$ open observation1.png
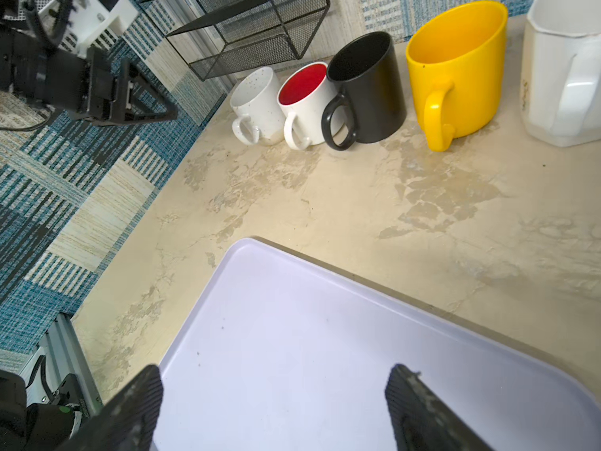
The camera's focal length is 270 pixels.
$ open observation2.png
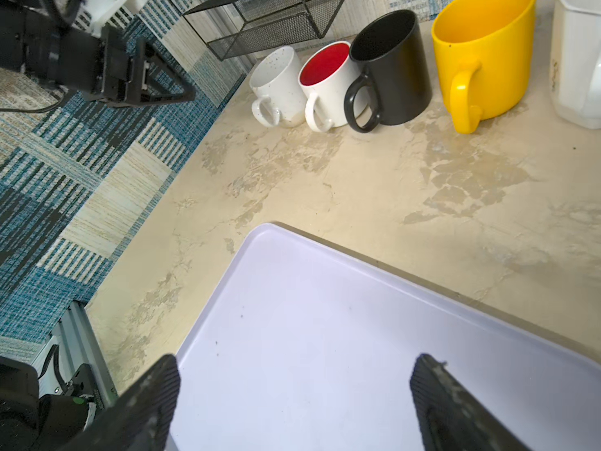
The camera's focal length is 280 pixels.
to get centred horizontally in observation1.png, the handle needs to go left.
